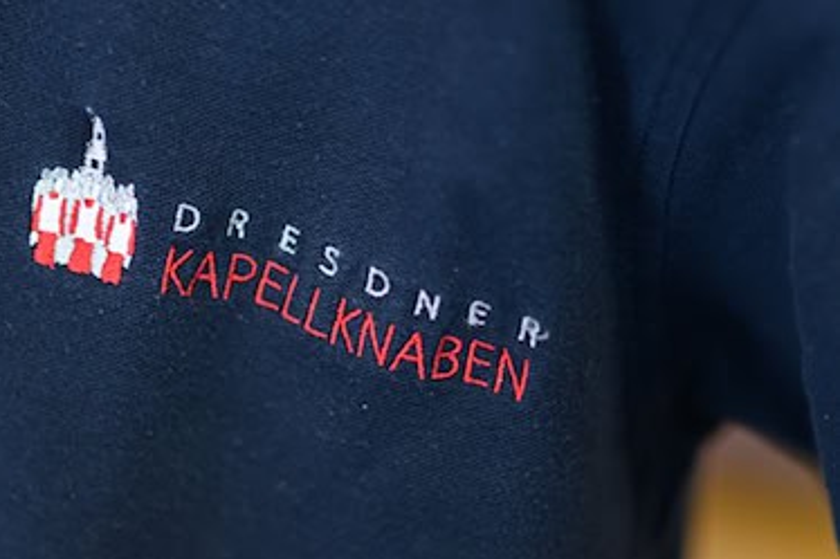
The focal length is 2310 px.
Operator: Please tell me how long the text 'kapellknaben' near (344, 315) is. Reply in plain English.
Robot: At full length, the text 'kapellknaben' near (344, 315) measures close to 6 cm.
